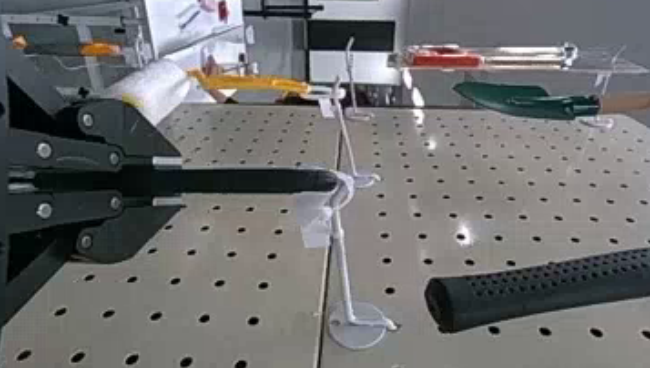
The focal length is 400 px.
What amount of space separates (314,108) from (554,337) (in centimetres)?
42.4

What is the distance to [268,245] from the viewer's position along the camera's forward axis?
299 mm

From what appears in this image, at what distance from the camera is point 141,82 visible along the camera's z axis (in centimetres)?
31.3

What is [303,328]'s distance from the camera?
0.232 metres

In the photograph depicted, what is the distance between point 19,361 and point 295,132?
0.341 m

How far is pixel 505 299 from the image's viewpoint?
0.146 m

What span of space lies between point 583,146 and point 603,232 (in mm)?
180

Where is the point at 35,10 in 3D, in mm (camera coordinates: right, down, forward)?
(-1286, -775, 1782)

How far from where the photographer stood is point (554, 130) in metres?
0.491

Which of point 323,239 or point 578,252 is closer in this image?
point 323,239

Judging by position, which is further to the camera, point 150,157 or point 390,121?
point 390,121

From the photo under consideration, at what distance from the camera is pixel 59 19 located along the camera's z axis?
4.907 feet

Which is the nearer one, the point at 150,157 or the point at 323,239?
the point at 150,157

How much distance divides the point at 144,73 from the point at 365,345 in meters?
0.268

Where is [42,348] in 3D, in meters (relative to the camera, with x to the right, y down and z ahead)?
(-0.154, 0.090, 0.222)

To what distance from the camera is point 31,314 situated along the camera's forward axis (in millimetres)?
243

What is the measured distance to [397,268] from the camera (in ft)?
0.899
